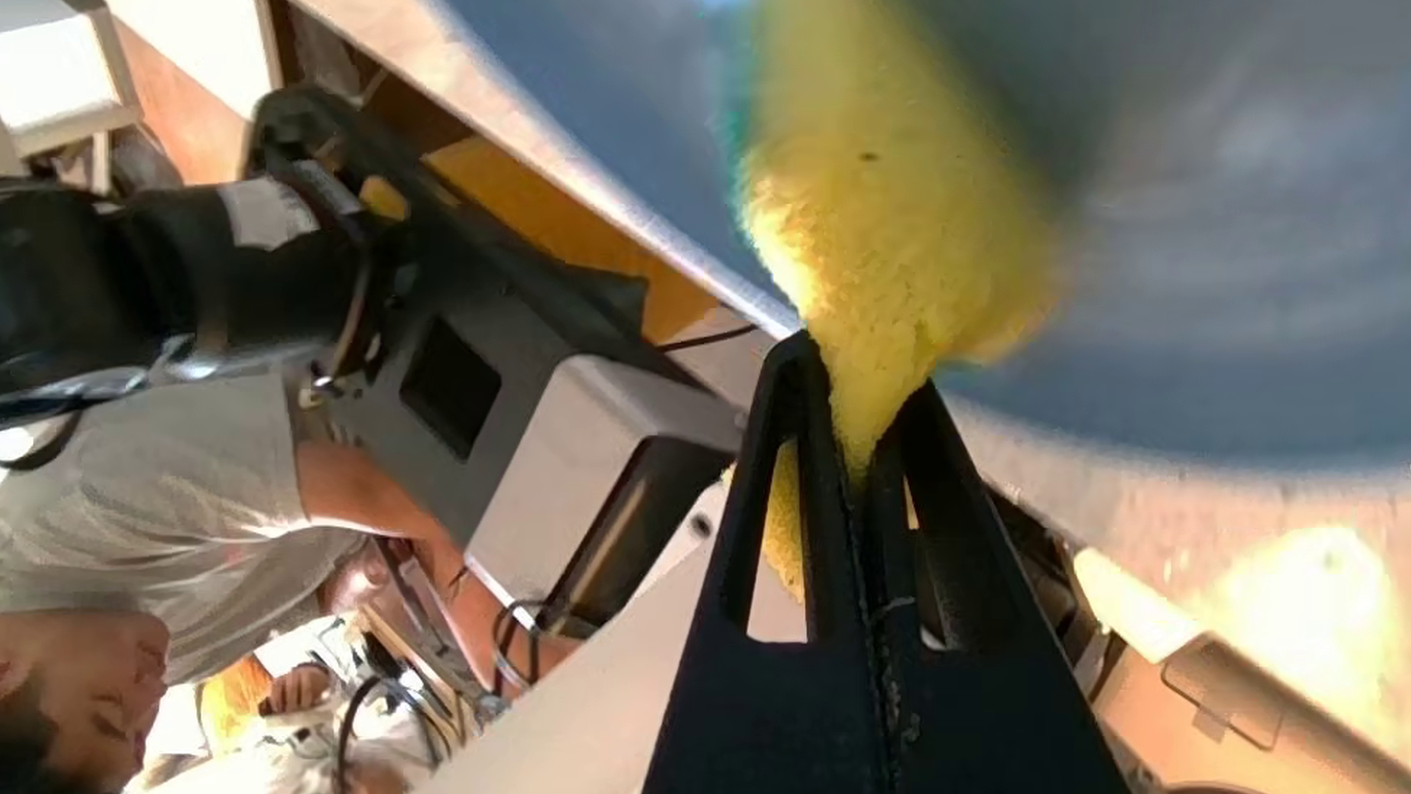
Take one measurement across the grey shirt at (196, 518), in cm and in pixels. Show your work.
Actual size ≈ 30.4 cm
Opposite edges: (18, 611), (294, 468)
Size in pixels = sqrt((294 - 18)^2 + (611 - 468)^2) = 311 px
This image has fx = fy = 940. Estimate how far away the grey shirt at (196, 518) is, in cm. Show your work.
Distance from the camera = focal length * actual size / size in pixels = 940 * 30.4 / 311 = 91.9 cm
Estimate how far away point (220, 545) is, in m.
0.98
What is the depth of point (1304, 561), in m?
0.22
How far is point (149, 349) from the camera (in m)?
0.38
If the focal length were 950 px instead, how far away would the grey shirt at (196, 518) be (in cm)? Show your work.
Distance from the camera = focal length * actual size / size in pixels = 950 * 30.4 / 311 = 92.9 cm
